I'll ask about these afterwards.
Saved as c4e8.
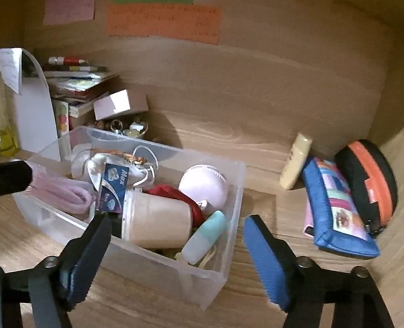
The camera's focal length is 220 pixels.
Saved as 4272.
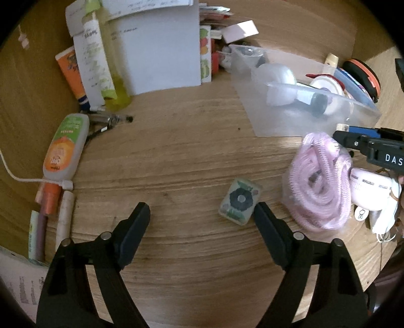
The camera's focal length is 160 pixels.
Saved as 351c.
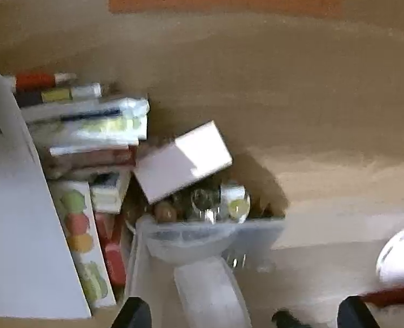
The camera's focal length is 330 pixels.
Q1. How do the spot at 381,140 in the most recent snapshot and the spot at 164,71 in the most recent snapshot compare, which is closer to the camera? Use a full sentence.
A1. Weighing the spot at 381,140 in the most recent snapshot against the spot at 164,71 in the most recent snapshot for camera distance, the nearer is the spot at 164,71 in the most recent snapshot.

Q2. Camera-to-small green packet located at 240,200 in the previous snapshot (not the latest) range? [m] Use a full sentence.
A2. The range from the camera to the small green packet located at 240,200 in the previous snapshot (not the latest) is 0.116 m.

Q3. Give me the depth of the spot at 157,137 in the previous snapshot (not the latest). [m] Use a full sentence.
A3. The scene depth at the spot at 157,137 in the previous snapshot (not the latest) is 0.178 m.

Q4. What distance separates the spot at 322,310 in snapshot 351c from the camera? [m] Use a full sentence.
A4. Measured from the camera, the spot at 322,310 in snapshot 351c is 0.230 m away.

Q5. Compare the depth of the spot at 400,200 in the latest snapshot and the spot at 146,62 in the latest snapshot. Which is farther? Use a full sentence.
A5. Measured from the camera, the farther of the spot at 400,200 in the latest snapshot and the spot at 146,62 in the latest snapshot is the spot at 400,200 in the latest snapshot.

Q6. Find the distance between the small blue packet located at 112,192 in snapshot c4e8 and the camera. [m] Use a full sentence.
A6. The distance from the camera to the small blue packet located at 112,192 in snapshot c4e8 comes out to 0.197 m.

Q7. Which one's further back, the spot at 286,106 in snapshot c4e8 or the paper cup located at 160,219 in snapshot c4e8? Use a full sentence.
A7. Comparing the paper cup located at 160,219 in snapshot c4e8 and the spot at 286,106 in snapshot c4e8, the more distant object is the spot at 286,106 in snapshot c4e8.

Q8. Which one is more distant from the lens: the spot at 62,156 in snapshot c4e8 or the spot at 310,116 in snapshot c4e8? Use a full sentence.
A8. Between the spot at 62,156 in snapshot c4e8 and the spot at 310,116 in snapshot c4e8, the more distant from the lens is the spot at 310,116 in snapshot c4e8.

